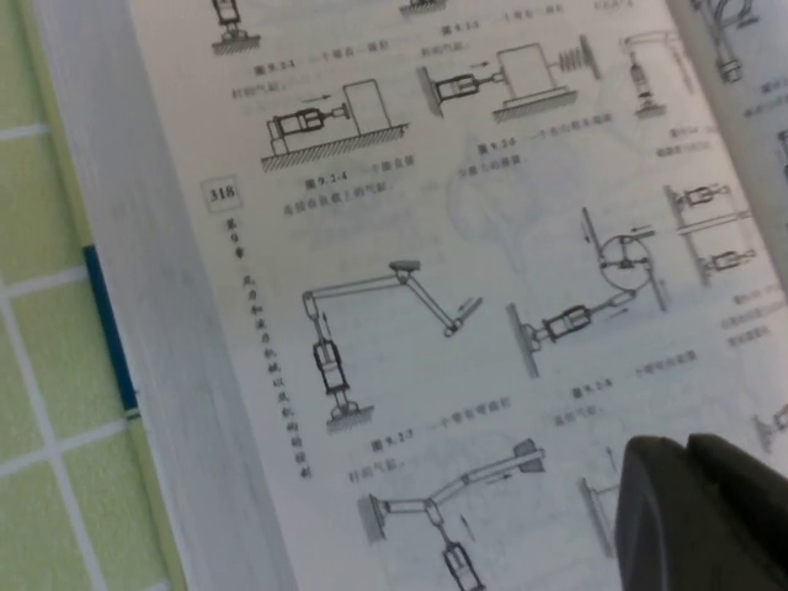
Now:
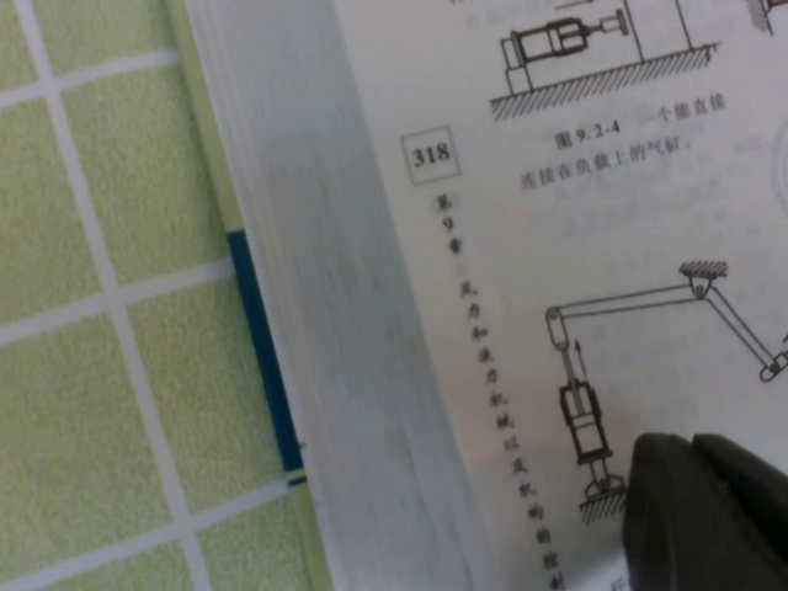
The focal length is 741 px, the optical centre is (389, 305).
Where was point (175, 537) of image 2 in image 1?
[46, 457]
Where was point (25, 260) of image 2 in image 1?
out of view
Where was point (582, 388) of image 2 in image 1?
[328, 344]
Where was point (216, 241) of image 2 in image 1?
[74, 254]
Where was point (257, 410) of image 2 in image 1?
[106, 370]
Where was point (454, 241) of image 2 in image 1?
[239, 249]
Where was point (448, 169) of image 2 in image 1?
[234, 202]
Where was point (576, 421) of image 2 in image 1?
[325, 366]
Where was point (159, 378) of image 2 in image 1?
[34, 349]
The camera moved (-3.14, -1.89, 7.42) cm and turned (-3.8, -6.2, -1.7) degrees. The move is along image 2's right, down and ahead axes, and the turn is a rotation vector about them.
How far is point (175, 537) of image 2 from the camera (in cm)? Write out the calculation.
In image 1: (46, 457)
Lens distortion: small
Corrected for the turn = (46, 457) rotated by (3.8, 6.2, 1.7) degrees = (139, 393)
Disparity in y = 393 - 537 = -144 px
Pixels from centre = 393 - 305 = 88 px
Depth = (focal length * move down - pixels from centre * move ahead) / disparity = (741 * (-1.89) - 88 * 7.42) / (-144) = (-1400.49 - 652.96) / (-144) = -2053.45 / (-144) = 14.3 cm
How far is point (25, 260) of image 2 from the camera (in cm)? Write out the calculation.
In image 1: out of view, so can't triangulate
Depth: about 14.9 cm
